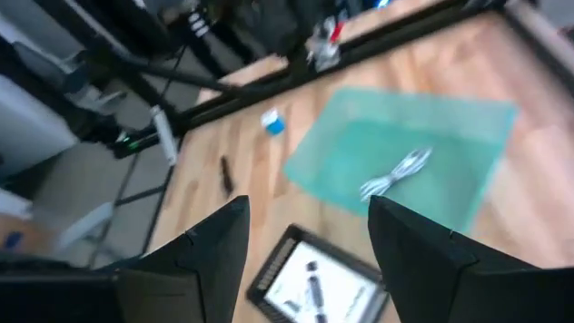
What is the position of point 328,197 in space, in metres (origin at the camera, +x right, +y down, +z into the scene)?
(0.065, 0.056, 0.466)

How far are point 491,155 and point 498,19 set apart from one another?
293 mm

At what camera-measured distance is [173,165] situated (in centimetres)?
73.7

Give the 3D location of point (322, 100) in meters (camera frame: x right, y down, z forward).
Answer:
(0.074, -0.127, 0.611)

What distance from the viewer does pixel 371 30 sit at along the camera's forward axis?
638 mm

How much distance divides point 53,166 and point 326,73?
4512 millimetres

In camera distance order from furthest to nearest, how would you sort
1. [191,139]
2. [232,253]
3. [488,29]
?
[191,139], [488,29], [232,253]

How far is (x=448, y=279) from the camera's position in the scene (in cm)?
6.4

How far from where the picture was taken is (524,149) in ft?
1.21

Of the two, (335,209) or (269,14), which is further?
(269,14)

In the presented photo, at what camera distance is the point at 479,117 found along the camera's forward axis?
1.236ft

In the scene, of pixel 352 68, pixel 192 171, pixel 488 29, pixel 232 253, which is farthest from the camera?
pixel 192 171

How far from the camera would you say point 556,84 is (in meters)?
0.40

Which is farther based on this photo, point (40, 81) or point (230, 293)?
point (40, 81)

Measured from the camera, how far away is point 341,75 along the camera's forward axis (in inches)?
24.73

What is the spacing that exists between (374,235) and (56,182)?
4345 mm

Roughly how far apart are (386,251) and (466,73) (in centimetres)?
49.9

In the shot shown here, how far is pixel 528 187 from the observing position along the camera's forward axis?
34.2 cm

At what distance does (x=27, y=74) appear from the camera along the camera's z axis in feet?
2.05

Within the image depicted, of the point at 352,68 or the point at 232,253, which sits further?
the point at 352,68

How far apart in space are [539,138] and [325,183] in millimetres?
285

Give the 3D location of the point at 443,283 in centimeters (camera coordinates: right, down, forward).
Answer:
(3.5, 2.7, 6.6)

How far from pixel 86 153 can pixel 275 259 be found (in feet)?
13.06
